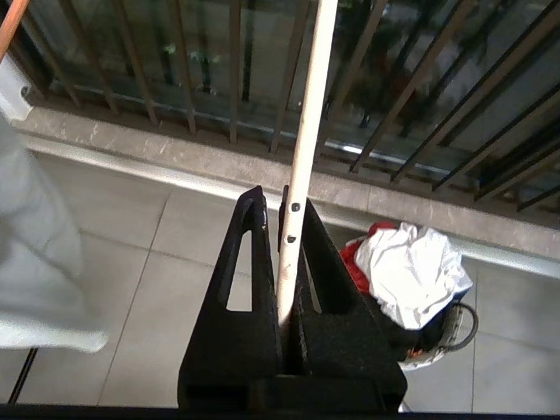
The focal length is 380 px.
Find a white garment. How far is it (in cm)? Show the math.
Location: (408, 260)
Edge pixels: (378, 230), (442, 308)
Size in pixels = sqrt((442 - 378)^2 + (308 - 230)^2) = 101 px
True size ≈ 25.6 cm
Distance = focal length * true size / size in pixels = 380 * 25.6 / 101 = 96.3 cm
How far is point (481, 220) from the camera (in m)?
1.158
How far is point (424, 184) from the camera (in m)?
1.140
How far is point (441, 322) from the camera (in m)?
1.006
